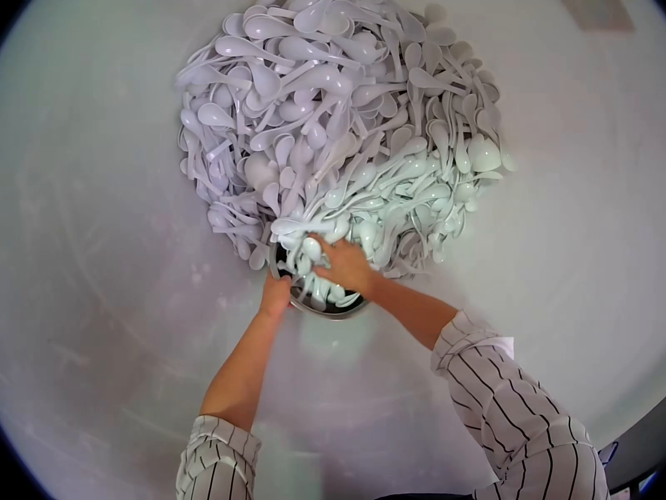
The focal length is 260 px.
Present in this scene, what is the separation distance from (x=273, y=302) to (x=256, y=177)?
8.66 inches

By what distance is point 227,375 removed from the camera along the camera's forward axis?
301 mm

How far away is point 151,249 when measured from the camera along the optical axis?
0.36 metres

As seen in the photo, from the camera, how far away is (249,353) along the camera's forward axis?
13.50 inches

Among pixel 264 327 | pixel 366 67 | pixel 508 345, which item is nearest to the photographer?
pixel 508 345

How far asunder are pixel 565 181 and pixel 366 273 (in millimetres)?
436

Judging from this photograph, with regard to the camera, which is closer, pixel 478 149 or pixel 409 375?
pixel 478 149

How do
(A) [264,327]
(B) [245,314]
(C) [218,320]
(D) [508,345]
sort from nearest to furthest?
(D) [508,345]
(A) [264,327]
(C) [218,320]
(B) [245,314]

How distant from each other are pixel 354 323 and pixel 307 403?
230mm

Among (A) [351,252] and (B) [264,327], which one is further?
(A) [351,252]

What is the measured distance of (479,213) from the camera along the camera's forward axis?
1.721 feet

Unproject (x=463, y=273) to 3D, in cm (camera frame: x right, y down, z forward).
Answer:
(29.6, 5.8, 52.8)

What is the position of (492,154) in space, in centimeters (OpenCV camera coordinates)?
(32.8, -19.4, 42.6)

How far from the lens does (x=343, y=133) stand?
399mm

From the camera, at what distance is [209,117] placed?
1.098 feet

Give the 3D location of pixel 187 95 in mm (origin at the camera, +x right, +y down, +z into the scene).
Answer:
(-244, -250, 316)

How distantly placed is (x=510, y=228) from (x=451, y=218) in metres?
0.16

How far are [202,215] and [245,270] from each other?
6.34 inches

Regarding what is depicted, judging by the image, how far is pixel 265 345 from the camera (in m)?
0.38

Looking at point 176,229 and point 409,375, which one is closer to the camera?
point 176,229

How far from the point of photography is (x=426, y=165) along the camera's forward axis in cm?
47.5

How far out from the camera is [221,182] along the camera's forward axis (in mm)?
480

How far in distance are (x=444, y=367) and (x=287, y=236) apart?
0.35 meters
